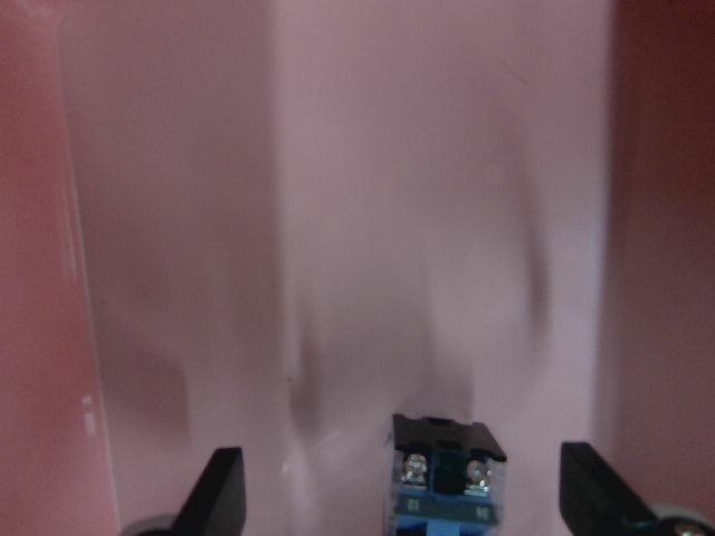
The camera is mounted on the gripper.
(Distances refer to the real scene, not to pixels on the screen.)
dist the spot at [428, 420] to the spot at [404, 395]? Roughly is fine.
10 millimetres

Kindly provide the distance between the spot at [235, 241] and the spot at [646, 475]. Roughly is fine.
156 millimetres

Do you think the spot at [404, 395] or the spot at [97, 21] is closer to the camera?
the spot at [97, 21]

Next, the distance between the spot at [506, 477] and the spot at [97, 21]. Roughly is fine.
185 millimetres

